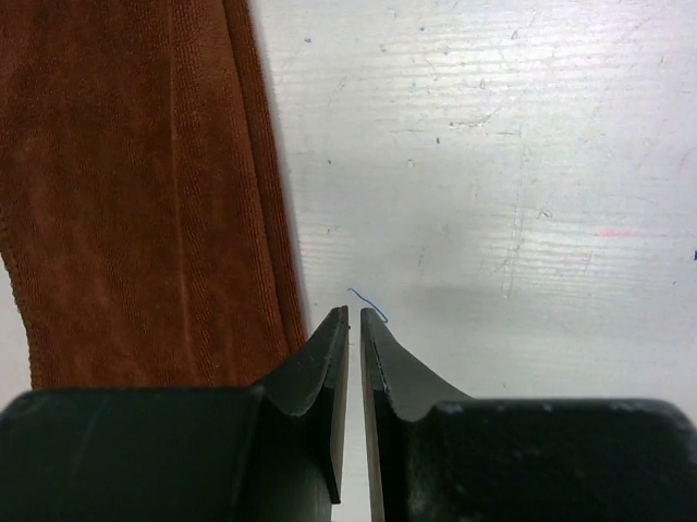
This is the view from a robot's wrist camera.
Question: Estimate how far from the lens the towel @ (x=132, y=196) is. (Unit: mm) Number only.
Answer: 189

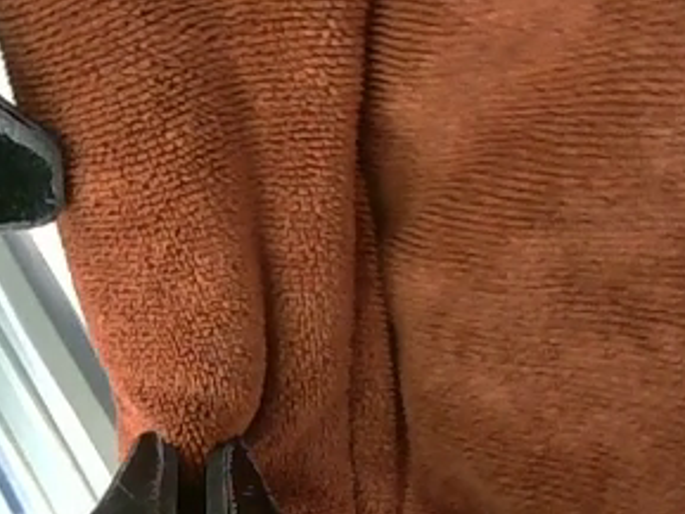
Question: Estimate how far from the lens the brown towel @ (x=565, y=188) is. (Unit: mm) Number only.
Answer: 125

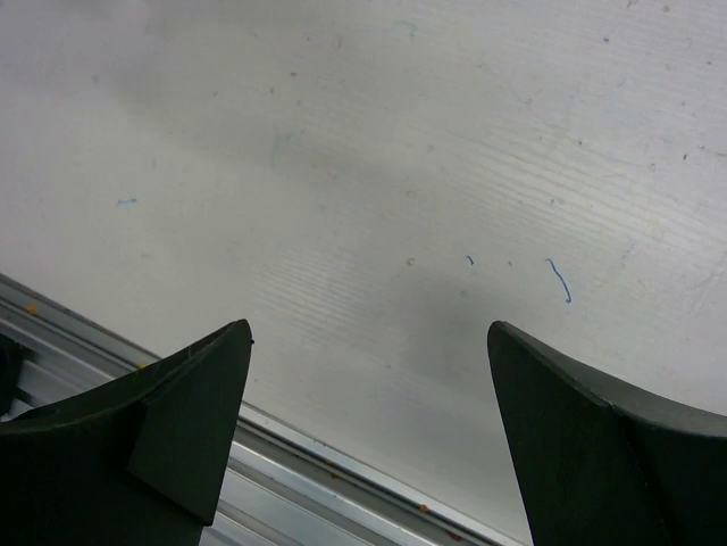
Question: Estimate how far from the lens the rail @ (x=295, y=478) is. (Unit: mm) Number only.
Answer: 260

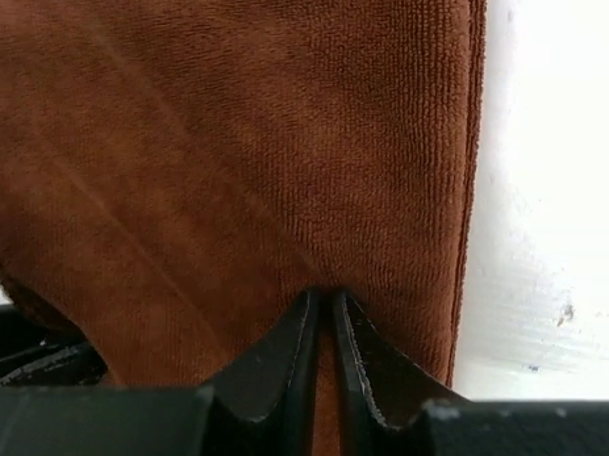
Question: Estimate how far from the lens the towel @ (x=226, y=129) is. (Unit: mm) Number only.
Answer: 133

